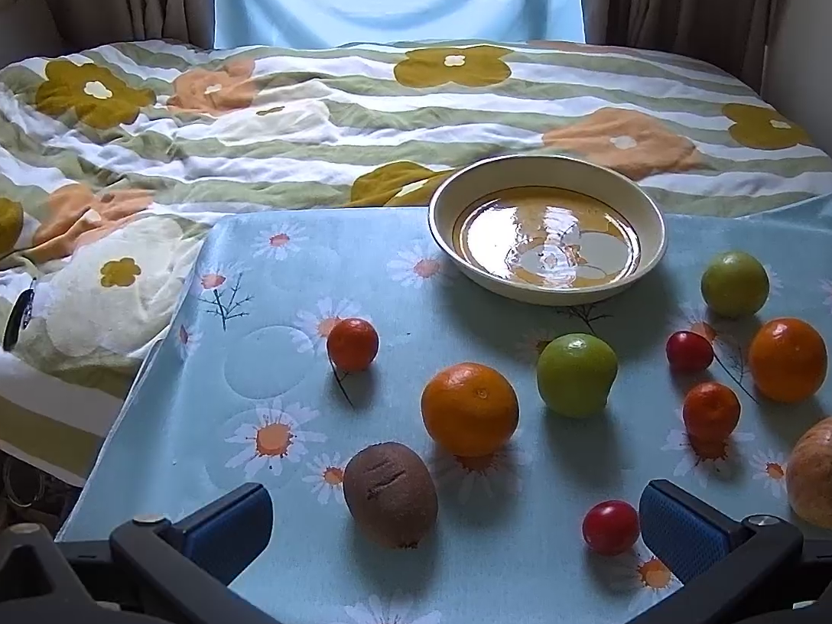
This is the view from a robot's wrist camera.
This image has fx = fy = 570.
**Quick one: is the cream bowl at (457,195) closer to the lens than the orange at (470,409), or farther?**
farther

**Which side of the image would the orange at (470,409) move toward on its way to the daisy-print blue cloth at (236,399), the left or the right?**
left

**The direction from the cream bowl at (457,195) to the orange at (470,409) in the image: down or up?**
down

**Measured against the daisy-print blue cloth at (236,399), does the cream bowl at (457,195) sit left or right in the frame?**
right

**Is the orange at (470,409) less than 3 cm wide from edge to edge? (Y/N)**
N.

**Determine whether the daisy-print blue cloth at (236,399) is down or up from the cream bowl at (457,195) in the image.**
down

